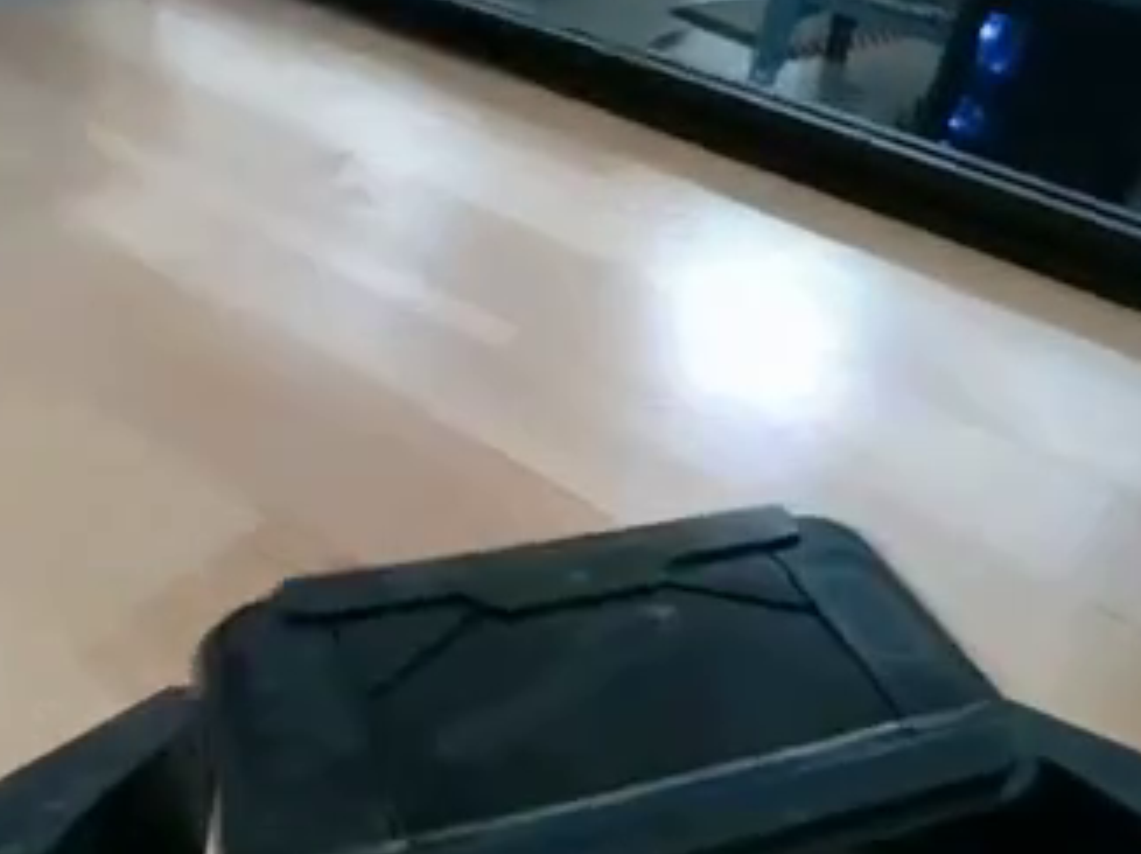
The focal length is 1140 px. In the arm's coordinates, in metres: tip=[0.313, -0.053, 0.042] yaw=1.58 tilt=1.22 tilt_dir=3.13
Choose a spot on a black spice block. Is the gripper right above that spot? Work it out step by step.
Black spice block: pixel (568, 810)
Where the gripper would land: (583, 737)
Offset right in the image ≈ -0.006 m
Offset up in the image ≈ -0.027 m
Image right, in the arm's axes = (cos(yaw), sin(yaw)) = (cos(1.58), sin(1.58)) = (-0.009, 1.000)
Image up, in the arm's axes = (-sin(yaw), cos(yaw)) = (-1.000, -0.009)
Move = offset right × image right + offset up × image up = -0.006 × (-0.009, 1.000) + (-0.027) × (-1.000, -0.009) = (0.027, -0.006) m
New position = tip + move = (0.313, -0.053) + (0.027, -0.006) = (0.340, -0.059) m
Distance to move = √(0.027² + (-0.006)²) = 0.028 m
Lined up (within 0.02 m)? 0.028 ≥ 0.02, so no
